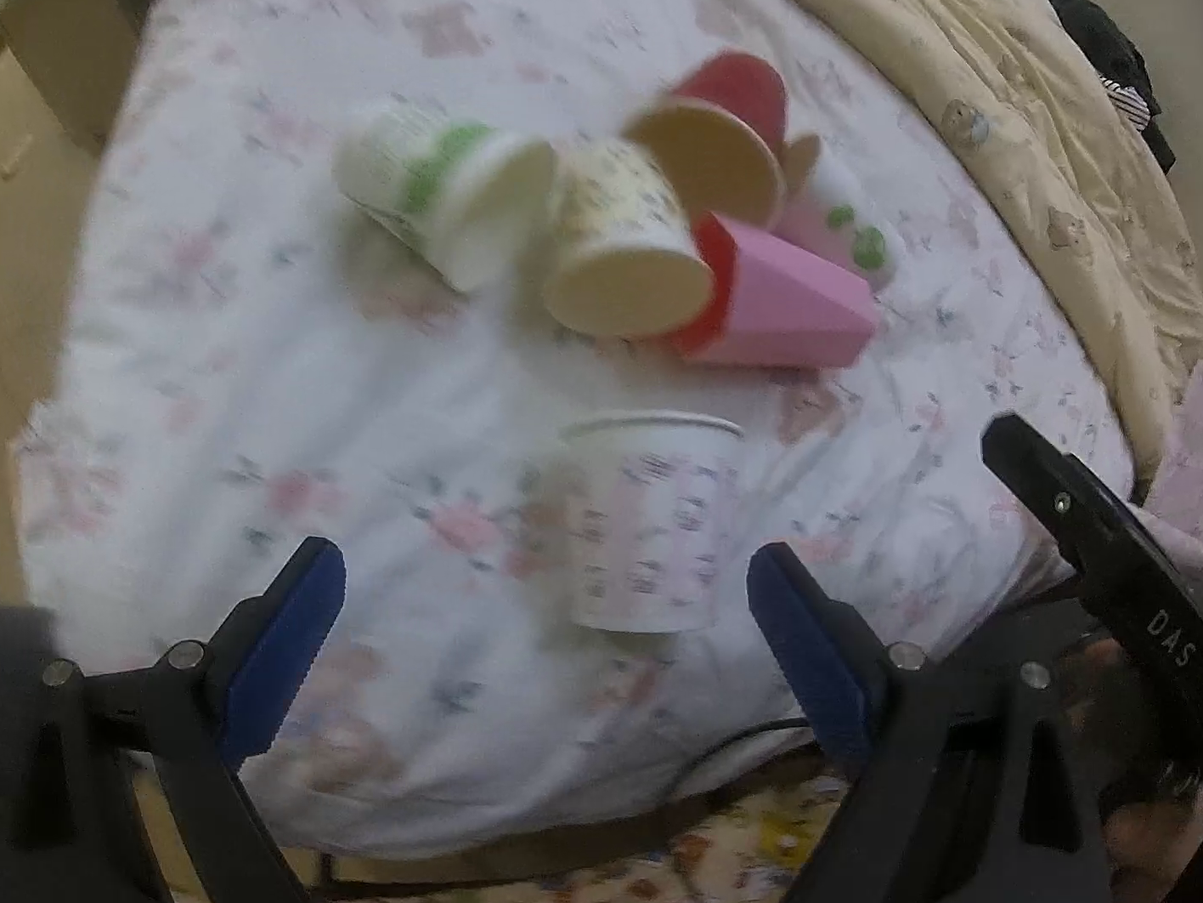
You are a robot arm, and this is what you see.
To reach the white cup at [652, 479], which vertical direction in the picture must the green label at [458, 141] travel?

Down

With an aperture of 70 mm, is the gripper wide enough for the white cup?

Yes

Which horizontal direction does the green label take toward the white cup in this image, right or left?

Right

